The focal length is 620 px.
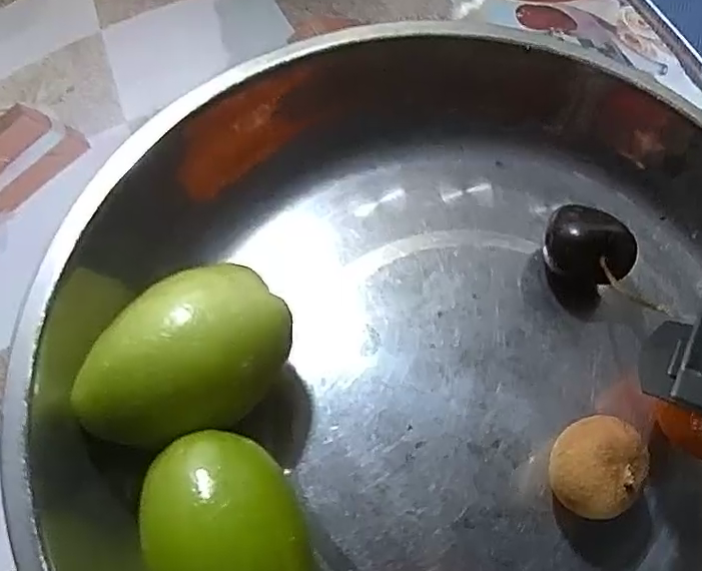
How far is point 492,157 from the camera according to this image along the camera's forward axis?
0.20 metres

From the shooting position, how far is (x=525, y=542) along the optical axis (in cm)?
14.1

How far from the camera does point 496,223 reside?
0.610 ft

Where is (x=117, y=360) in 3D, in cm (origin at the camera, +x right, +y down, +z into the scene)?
(-5.1, 1.4, 12.7)

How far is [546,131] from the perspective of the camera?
19.3cm

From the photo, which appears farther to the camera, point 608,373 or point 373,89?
point 373,89

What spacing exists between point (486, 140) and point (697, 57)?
0.454 feet

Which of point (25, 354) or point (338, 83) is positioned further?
point (338, 83)

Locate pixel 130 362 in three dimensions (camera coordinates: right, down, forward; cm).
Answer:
(-4.8, 1.4, 12.6)

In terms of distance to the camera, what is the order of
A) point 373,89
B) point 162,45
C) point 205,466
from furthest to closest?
point 162,45 → point 373,89 → point 205,466

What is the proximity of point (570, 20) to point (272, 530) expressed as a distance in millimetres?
233

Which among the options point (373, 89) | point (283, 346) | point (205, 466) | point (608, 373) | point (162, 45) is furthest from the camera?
point (162, 45)

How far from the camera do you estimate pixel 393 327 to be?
168 mm

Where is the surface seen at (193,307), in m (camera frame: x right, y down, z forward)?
(-0.035, 0.004, 0.133)

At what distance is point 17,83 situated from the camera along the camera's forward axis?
0.21m

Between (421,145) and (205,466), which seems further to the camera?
(421,145)

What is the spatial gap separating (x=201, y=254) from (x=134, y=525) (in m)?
0.07

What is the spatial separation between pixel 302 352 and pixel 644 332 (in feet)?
0.33

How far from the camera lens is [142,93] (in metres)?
0.20

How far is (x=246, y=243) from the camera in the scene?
177 millimetres

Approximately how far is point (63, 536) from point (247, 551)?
0.04 meters

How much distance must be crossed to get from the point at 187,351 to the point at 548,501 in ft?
0.32

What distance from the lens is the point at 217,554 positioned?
0.355ft
